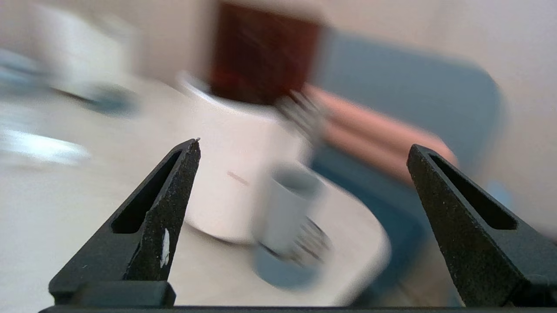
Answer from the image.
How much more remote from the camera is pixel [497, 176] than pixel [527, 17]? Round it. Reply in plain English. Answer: The gap is 19 cm.
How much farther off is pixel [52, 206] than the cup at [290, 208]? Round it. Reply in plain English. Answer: 9 cm.
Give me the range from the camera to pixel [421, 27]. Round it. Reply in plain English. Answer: It's about 115 cm away.
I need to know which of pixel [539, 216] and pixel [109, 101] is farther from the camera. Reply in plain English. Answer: Pixel [539, 216] is the more distant one.
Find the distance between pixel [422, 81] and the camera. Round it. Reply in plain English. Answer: Roughly 123 cm from the viewpoint.
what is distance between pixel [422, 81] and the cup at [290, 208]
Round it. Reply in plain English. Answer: That's roughly 112 cm.
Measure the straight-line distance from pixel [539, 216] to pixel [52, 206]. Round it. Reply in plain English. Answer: My estimate is 157 cm.
